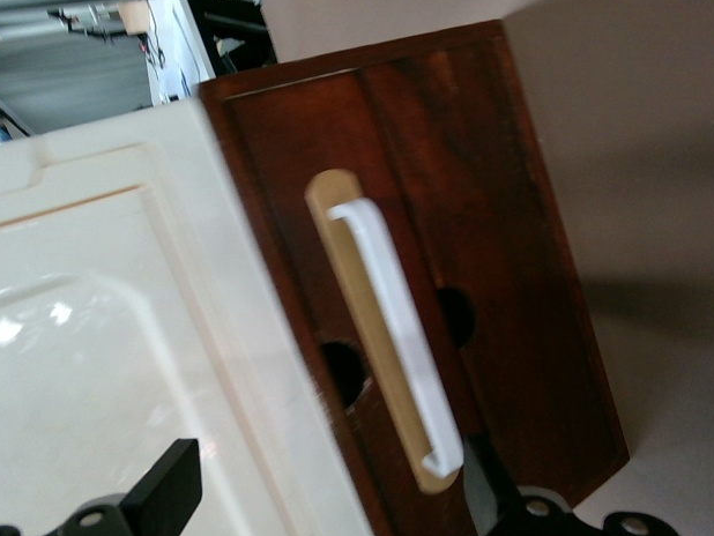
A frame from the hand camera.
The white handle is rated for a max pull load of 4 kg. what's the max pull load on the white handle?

4 kg

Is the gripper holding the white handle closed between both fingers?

No, the fingers are spread apart and not clamped on the handle.

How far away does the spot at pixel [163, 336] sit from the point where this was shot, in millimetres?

About 224 mm.

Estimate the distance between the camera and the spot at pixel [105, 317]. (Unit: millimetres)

It's about 214 mm away.

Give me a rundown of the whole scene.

A dark reddish-brown wooden panel with two round holes sits at a tilt, with a white handle on a tan backing strip across it. To its left is a glossy white molded surface, and to its right is a plain beige-grey area in shadow. Black gripper parts show along the bottom edge, and some cluttered equipment is visible at the top left.

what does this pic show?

A tilted dark wood panel with a white handle on a tan strip, next to a glossy white surface, with black gripper parts at the bottom.

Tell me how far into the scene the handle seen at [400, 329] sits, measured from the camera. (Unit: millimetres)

The handle seen at [400, 329] sits about 236 mm away.

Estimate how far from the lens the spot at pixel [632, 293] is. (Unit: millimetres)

Roughly 288 mm from the viewpoint.

